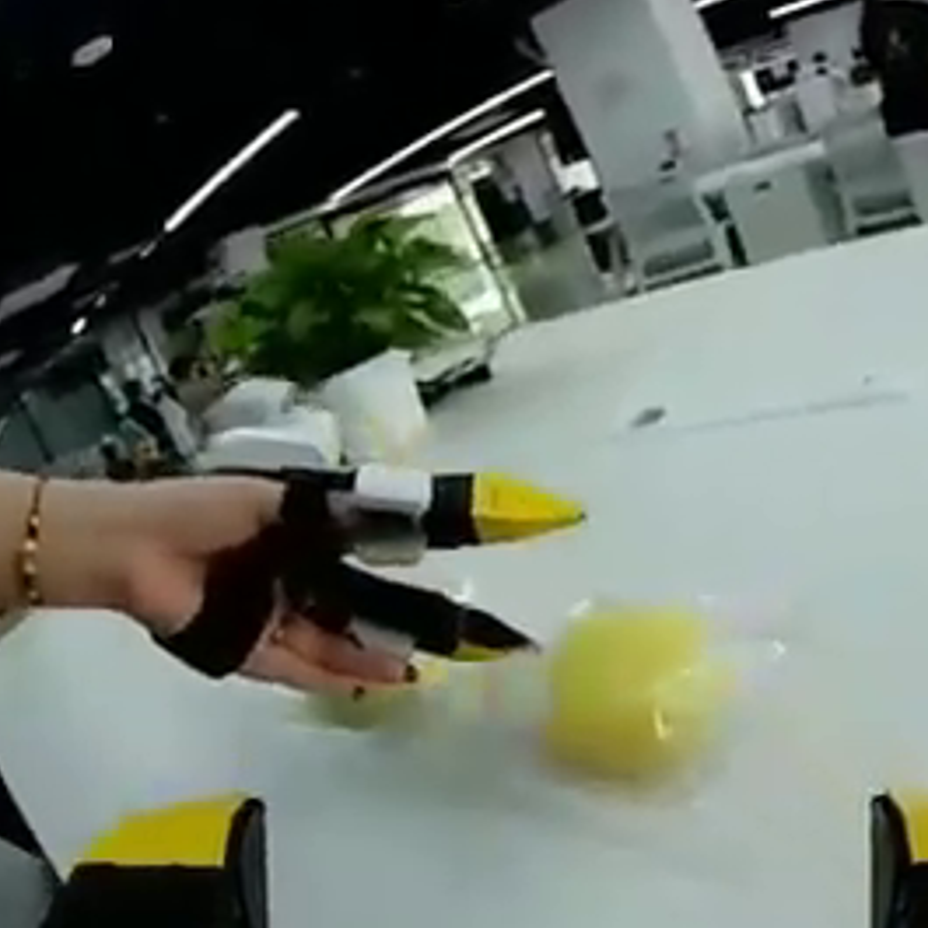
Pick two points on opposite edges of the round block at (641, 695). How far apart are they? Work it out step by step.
Physical size ~ 7.7 cm
Endpoints: (548, 695), (726, 695)
Size in the image = 726 - 548 = 178 px
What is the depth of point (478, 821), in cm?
30.5
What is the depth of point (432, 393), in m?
1.147
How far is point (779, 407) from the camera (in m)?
0.586
